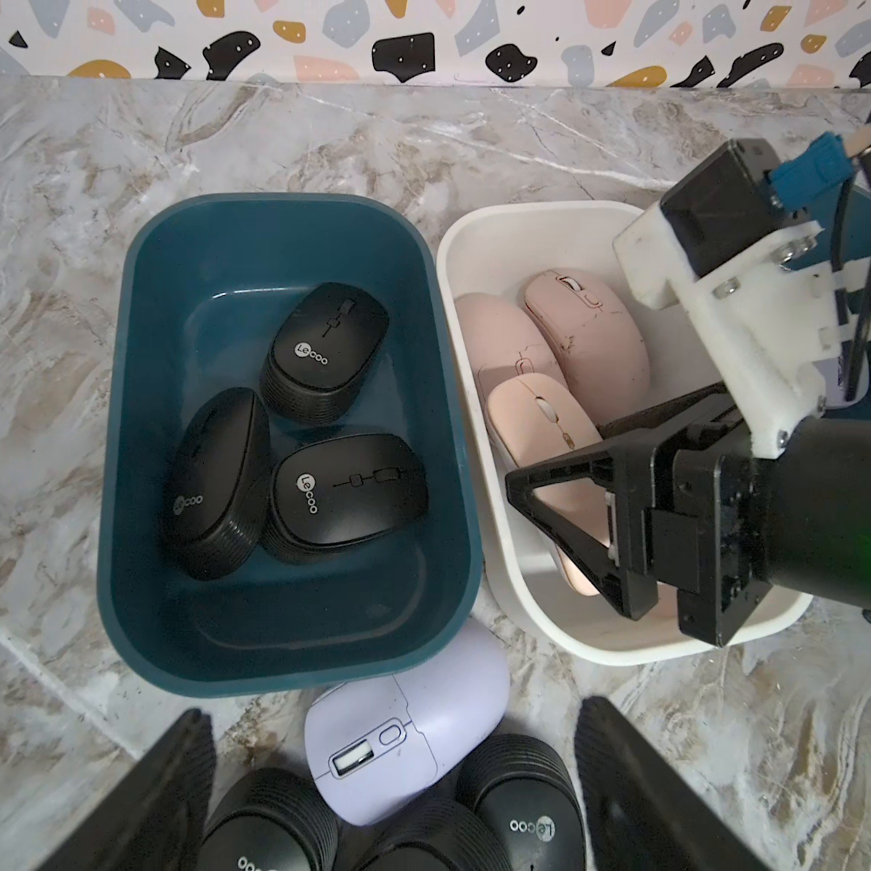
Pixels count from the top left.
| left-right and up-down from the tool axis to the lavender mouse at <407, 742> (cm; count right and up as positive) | [+1, -12] |
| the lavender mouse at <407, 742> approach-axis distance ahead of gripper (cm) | 8 |
